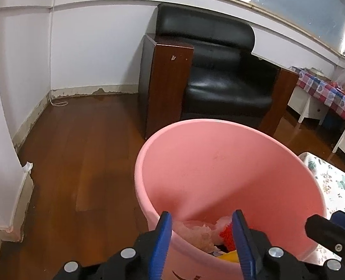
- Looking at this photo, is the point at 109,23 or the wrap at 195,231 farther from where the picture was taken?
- The point at 109,23
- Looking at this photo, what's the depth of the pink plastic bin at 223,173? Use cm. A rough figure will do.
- 32 centimeters
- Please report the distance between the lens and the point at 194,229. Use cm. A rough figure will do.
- 28 centimeters
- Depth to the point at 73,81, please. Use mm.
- 1492 millimeters
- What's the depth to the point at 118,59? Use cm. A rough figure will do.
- 149 centimeters
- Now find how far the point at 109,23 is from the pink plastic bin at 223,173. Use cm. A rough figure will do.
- 150 centimeters
